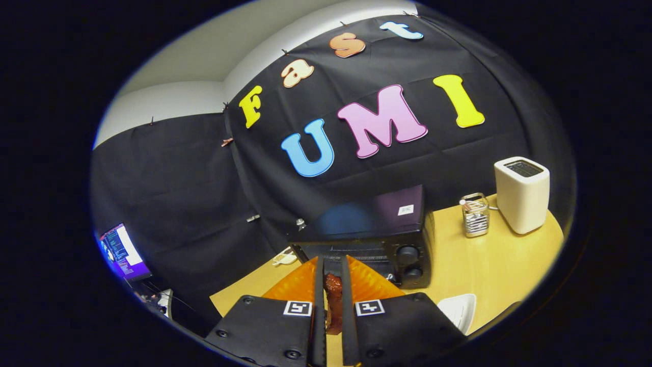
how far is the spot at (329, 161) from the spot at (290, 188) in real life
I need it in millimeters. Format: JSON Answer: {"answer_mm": 336}
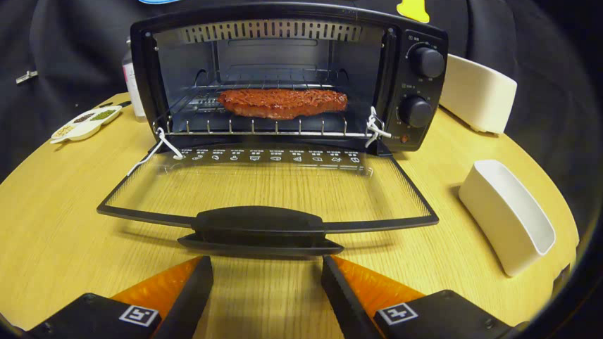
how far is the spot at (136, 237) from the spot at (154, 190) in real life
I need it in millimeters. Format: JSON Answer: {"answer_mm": 65}
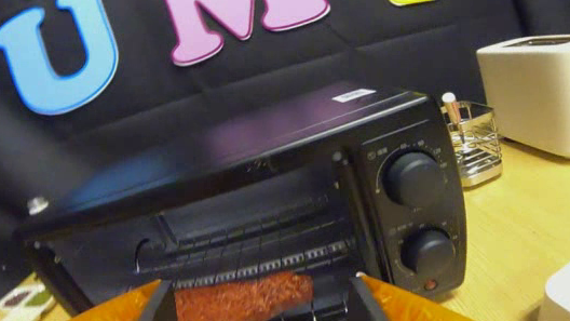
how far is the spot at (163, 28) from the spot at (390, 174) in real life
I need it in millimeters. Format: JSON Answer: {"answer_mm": 642}
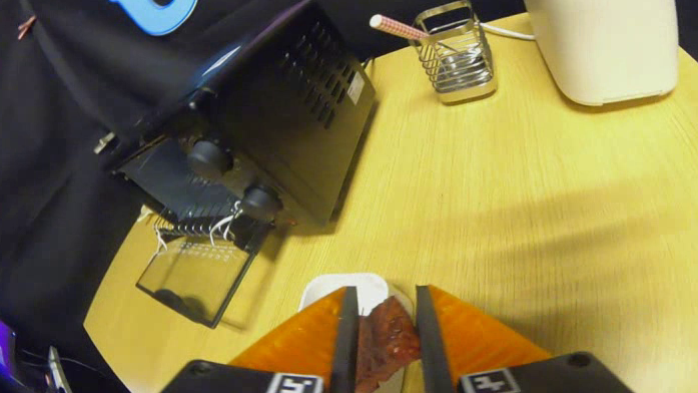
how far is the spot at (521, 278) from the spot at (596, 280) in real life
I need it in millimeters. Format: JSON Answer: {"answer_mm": 57}
